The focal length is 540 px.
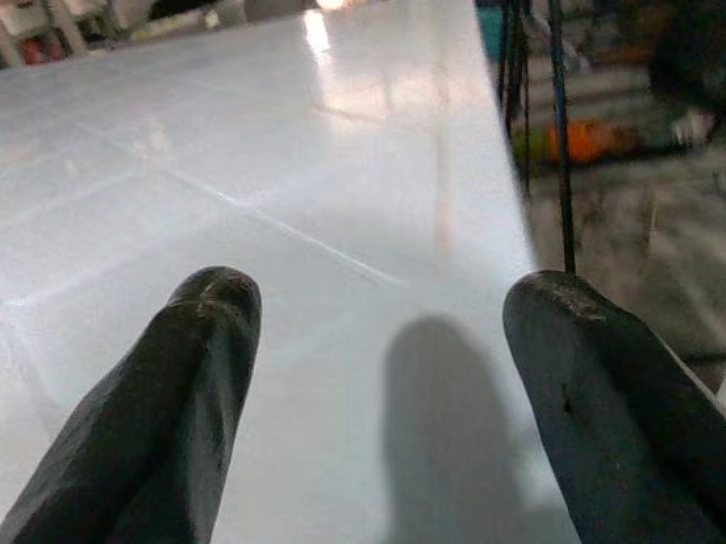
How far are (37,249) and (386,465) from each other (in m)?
0.226

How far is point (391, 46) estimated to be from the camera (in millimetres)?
453

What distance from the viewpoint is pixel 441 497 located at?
112 mm

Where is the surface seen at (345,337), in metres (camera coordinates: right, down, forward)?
(-0.005, 0.020, 0.164)

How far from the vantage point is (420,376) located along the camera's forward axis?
0.142 metres

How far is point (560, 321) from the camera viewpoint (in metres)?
0.081

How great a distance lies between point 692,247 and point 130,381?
1.259 meters

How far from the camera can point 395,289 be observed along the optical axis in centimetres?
18.1

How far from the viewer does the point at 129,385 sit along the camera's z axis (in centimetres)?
6.4

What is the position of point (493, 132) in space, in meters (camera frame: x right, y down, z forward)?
(0.067, -0.071, 0.274)

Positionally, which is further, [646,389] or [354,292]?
[354,292]

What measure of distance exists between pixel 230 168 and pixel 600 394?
260 mm

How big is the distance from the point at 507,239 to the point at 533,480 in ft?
0.328

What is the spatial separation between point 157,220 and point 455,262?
0.507ft

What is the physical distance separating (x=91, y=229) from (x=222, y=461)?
0.226m

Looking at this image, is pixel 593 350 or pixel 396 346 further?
pixel 396 346

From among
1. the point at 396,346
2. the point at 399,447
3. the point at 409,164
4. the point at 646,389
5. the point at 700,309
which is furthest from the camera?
the point at 700,309

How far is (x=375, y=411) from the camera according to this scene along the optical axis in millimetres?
135

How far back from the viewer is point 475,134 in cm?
27.5

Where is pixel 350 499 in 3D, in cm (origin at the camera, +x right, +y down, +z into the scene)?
(-0.3, 4.9, 11.6)

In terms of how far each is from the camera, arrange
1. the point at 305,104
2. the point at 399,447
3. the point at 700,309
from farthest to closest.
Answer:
1. the point at 700,309
2. the point at 305,104
3. the point at 399,447

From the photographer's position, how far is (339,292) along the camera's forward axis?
186mm

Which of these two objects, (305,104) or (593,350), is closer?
(593,350)
